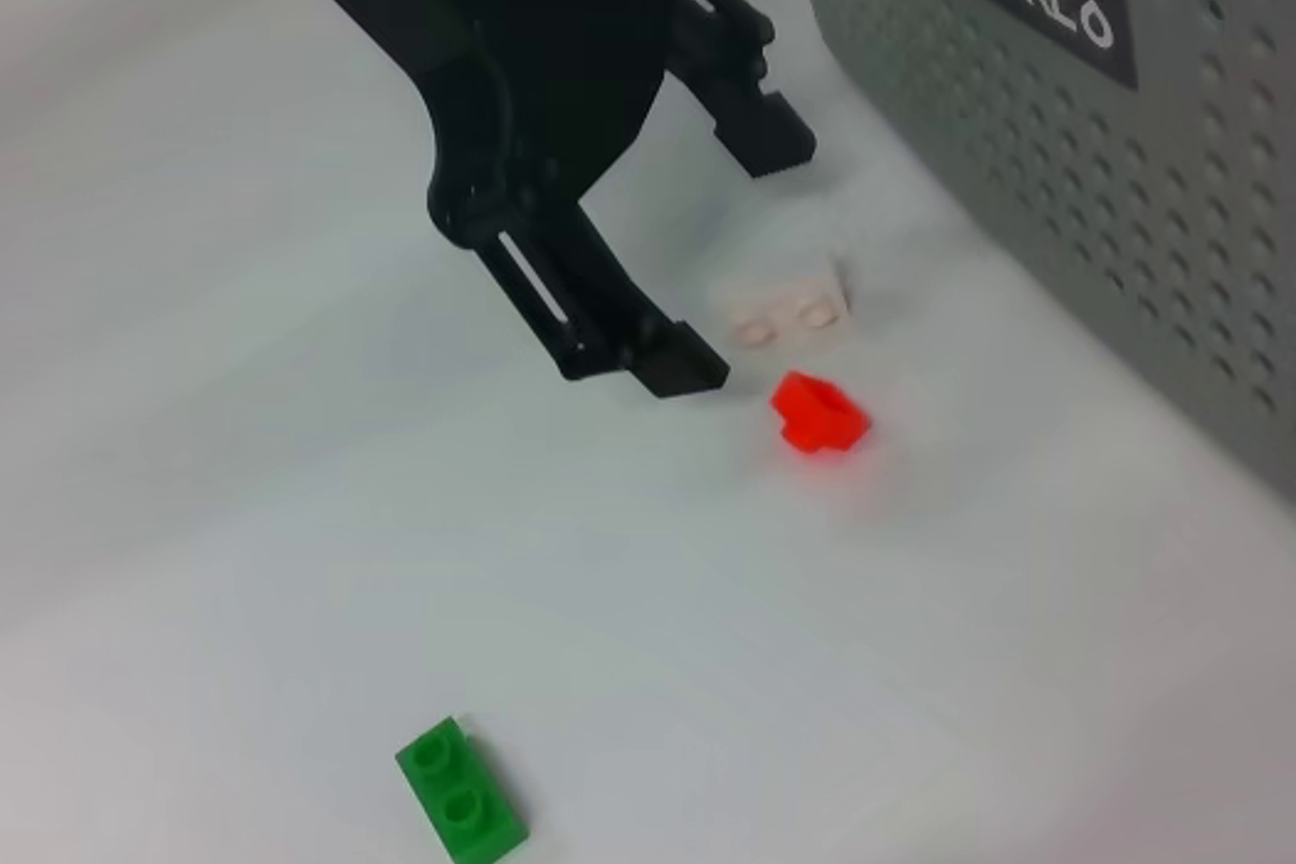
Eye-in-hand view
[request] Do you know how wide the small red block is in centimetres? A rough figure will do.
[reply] 2
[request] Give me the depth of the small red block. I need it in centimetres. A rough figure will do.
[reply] 34
